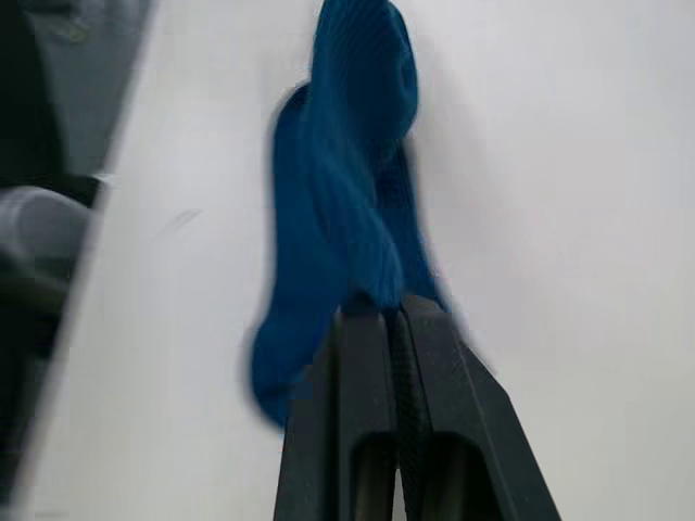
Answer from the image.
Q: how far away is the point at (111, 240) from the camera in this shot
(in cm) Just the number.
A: 19.9
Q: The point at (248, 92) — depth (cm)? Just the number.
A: 26.3
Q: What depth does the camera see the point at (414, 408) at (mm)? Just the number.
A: 65
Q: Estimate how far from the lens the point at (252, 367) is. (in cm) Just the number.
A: 17.2
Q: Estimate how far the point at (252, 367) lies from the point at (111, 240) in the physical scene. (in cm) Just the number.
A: 9.3
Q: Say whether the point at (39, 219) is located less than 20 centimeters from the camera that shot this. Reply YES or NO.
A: NO
